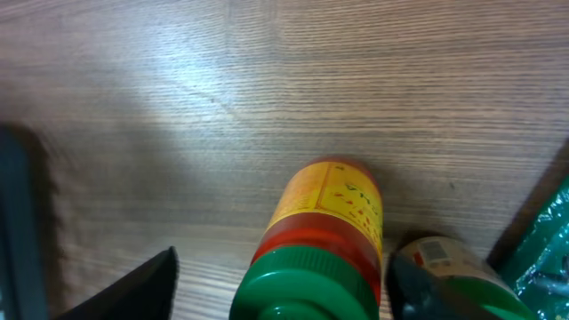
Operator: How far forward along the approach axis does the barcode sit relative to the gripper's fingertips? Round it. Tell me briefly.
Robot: The barcode: 7 cm.
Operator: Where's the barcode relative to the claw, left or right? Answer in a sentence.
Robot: I'm going with right.
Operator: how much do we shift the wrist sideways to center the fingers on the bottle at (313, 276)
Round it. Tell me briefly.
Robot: Roughly 1 cm to the right.
